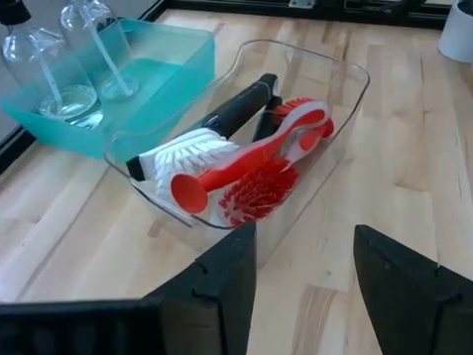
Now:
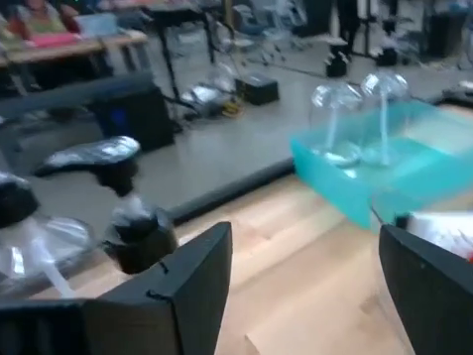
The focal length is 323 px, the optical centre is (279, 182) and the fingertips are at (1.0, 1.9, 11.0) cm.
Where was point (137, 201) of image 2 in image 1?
out of view
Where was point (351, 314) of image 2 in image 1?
[143, 243]
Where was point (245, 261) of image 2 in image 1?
[22, 254]
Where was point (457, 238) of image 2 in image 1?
[173, 163]
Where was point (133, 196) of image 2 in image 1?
out of view
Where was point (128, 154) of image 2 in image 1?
out of view
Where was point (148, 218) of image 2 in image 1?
out of view
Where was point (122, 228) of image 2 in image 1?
out of view
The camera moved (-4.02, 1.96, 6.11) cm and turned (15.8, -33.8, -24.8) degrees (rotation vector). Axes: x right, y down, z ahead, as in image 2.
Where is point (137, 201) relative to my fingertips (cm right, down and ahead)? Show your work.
In image 1: out of view, so can't triangulate
Depth by eye ≈ 15.7 cm
Right of the camera = (x - centre x) * depth / focal length = (137 - 279) * 15.7 / 323 = -6.9 cm
Down from the camera = (y - centre y) * depth / focal length = (201 - 182) * 15.7 / 323 = 0.9 cm
From the fingertips = (right, down, depth) - fingertips = (-6.9, 0.9, 15.7) - (1.0, 1.9, 11.0) = (-7.9, -1.0, 4.7) cm
Between the fingers? no
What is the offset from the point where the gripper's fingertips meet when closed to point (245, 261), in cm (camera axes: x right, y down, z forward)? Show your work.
In image 1: (22, 254)
Lens distortion: small, but the parallax is too slight for a reliable depth
Depth by eye ≈ 33.9 cm
Right of the camera = (x - centre x) * depth / focal length = (245 - 279) * 33.9 / 323 = -3.6 cm
Down from the camera = (y - centre y) * depth / focal length = (261 - 182) * 33.9 / 323 = 8.3 cm
From the fingertips = (right, down, depth) - fingertips = (-3.6, 8.3, 33.9) - (1.0, 1.9, 11.0) = (-4.6, 6.4, 22.9) cm
Between the fingers? no
